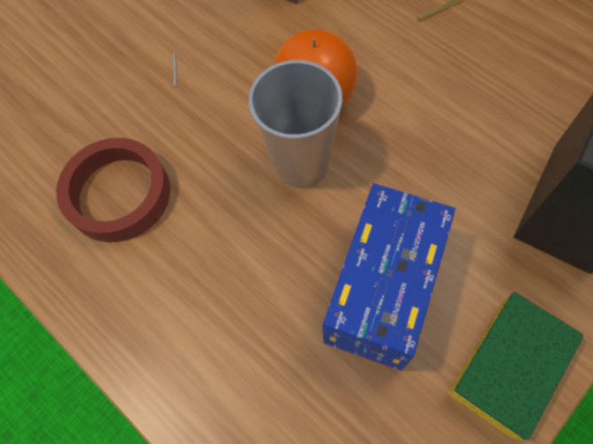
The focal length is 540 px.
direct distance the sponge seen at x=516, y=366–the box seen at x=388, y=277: 4.9 inches
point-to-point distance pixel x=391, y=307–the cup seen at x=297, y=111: 8.1 inches
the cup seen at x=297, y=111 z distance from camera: 19.6 inches
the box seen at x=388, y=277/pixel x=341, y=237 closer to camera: the box seen at x=388, y=277
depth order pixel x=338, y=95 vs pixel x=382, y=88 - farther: pixel x=382, y=88
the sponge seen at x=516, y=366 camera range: 16.4 inches
